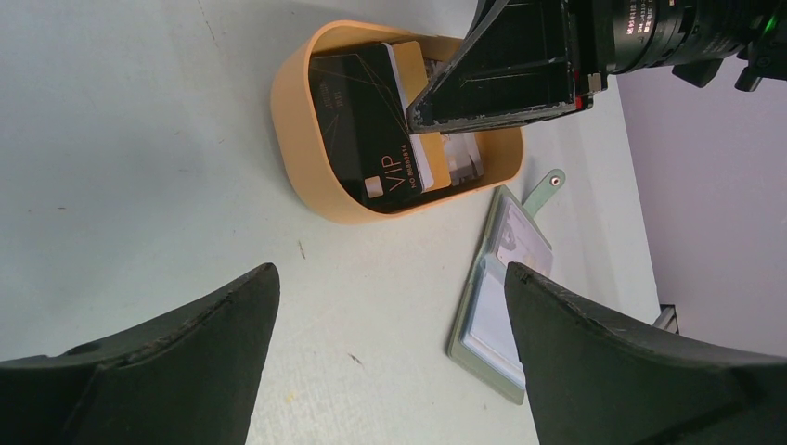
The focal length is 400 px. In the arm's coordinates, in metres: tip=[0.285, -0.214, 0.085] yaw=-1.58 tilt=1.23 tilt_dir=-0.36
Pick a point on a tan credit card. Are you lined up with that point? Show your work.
Tan credit card: at (408, 56)
Spot straight below the gripper: (288, 281)
Error right in the image ≈ 0.051 m
Error up in the image ≈ 0.135 m
Image right, in the arm's axes = (cos(yaw), sin(yaw)) = (cos(-1.58), sin(-1.58)) = (-0.009, -1.000)
Image up, in the arm's axes = (-sin(yaw), cos(yaw)) = (1.000, -0.009)
Move = error right × image right + error up × image up = 0.051 × (-0.009, -1.000) + 0.135 × (1.000, -0.009) = (0.135, -0.052) m
Target = tip + move = (0.285, -0.214) + (0.135, -0.052) = (0.420, -0.266) m
Distance to move = √(0.135² + (-0.052)²) = 0.145 m
Lined up (within 0.02 m)? 0.145 ≥ 0.02, so no
